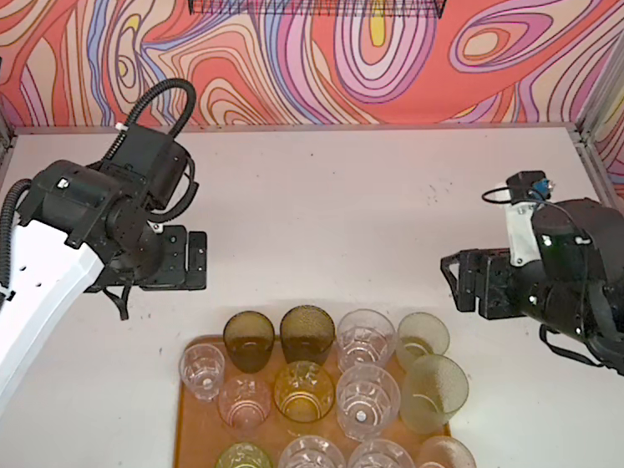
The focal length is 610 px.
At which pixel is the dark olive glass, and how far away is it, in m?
(306, 332), 0.907 m
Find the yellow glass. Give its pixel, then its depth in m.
(304, 393), 0.879 m
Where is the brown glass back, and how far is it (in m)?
(251, 338), 0.903 m
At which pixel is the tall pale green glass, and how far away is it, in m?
(433, 389), 0.876 m
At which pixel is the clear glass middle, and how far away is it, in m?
(362, 333), 0.905 m
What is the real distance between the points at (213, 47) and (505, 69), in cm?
55.5
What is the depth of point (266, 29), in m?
1.105
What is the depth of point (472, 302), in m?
0.638
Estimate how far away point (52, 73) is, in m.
1.153
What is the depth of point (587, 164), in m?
1.208
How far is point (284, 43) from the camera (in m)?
1.121
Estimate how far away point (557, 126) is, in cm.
125.9
